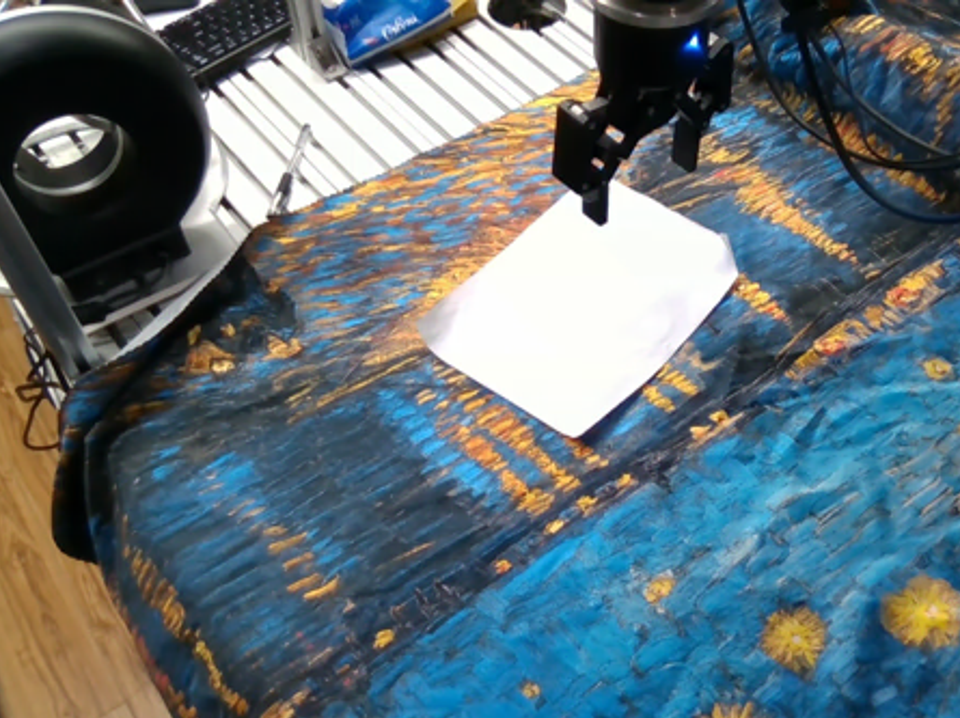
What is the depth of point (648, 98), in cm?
65.8
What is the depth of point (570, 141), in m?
0.648
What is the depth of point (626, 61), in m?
0.620
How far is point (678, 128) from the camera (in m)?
0.741
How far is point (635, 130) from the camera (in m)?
0.665
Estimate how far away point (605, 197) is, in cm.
69.9
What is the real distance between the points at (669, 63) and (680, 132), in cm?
12.5
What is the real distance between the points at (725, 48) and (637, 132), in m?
0.088
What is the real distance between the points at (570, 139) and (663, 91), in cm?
7.4
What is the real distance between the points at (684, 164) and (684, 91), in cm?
9.2
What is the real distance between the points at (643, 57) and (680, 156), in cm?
14.9
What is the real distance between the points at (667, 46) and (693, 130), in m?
0.126
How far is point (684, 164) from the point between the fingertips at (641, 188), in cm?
4.2
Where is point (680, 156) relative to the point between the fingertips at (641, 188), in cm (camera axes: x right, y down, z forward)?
3.0, -2.7, 1.4
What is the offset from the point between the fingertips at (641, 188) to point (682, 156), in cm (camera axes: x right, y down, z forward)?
3.1, -2.7, 1.2
